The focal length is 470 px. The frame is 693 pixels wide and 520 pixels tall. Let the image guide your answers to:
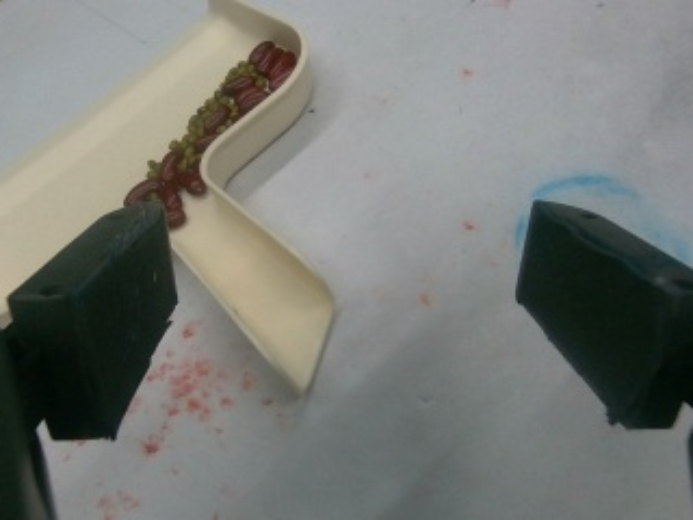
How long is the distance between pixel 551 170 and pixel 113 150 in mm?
180

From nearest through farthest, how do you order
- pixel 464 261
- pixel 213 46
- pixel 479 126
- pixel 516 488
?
pixel 516 488 < pixel 464 261 < pixel 479 126 < pixel 213 46

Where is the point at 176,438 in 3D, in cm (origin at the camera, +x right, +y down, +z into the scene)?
(-5.1, 5.3, 13.7)

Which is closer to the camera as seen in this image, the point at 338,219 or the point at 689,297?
the point at 689,297

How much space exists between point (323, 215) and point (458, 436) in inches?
3.30

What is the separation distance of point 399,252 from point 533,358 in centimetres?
5.0

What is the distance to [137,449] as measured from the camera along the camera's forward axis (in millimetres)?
137

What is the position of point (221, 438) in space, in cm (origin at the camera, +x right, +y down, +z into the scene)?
(-3.6, 5.2, 13.4)

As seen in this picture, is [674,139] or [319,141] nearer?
[674,139]

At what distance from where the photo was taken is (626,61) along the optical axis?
0.570 feet

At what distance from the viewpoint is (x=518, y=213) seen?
15.2 centimetres

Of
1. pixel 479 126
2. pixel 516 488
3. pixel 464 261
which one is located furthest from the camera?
pixel 479 126

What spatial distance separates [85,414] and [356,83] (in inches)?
6.49

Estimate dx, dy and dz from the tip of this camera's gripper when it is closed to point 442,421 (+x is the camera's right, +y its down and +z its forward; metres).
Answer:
(0.026, 0.047, 0.018)

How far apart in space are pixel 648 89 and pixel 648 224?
0.183 ft

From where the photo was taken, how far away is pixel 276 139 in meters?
0.189

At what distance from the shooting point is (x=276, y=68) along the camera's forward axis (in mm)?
201

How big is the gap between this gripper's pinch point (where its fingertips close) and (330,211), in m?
0.060

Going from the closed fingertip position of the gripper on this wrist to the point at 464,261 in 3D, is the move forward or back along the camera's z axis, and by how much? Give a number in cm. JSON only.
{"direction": "forward", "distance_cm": 4.0}

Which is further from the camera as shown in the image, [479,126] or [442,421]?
[479,126]

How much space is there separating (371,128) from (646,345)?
13.1cm

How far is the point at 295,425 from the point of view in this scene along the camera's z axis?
132 mm

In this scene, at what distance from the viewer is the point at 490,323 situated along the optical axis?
13.6 cm

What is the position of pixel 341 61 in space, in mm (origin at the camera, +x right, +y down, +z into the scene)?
(-3, -87, 205)

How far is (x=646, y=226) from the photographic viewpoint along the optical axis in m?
0.142

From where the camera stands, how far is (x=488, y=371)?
0.130 meters

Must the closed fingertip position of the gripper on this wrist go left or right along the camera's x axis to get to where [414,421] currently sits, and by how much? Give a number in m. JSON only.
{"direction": "right", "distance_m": 0.019}
